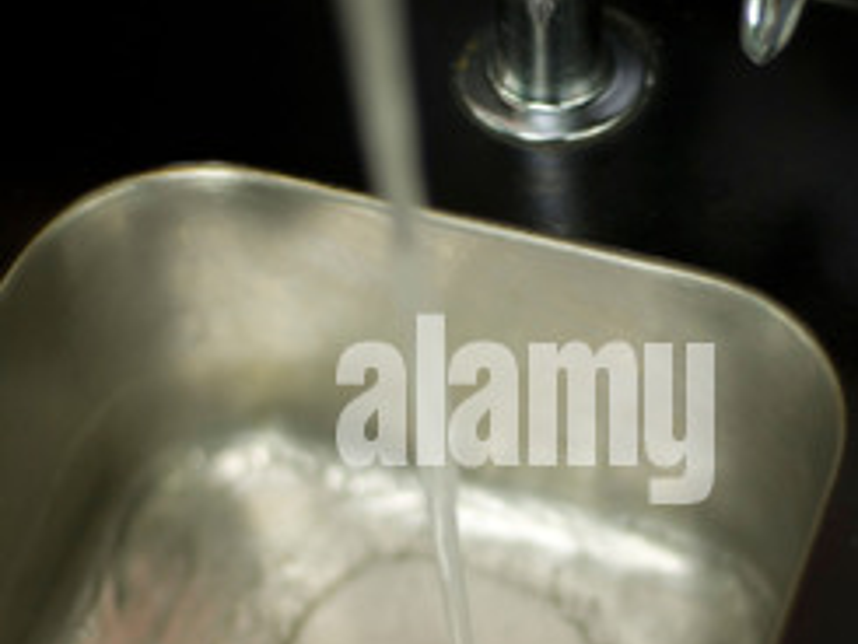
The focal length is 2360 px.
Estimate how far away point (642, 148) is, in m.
0.639
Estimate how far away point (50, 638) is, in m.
0.655
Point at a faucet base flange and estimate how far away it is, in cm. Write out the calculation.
Pixel: (572, 113)
Endpoints: (464, 106), (653, 78)
Apparent span = sqrt((653 - 464)**2 + (106 - 78)**2) = 191 px
True span ~ 5.2 cm
Depth = focal length * true span / apparent span = 2360 * 5.2 / 191 = 64.3 cm
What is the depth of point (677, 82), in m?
0.654
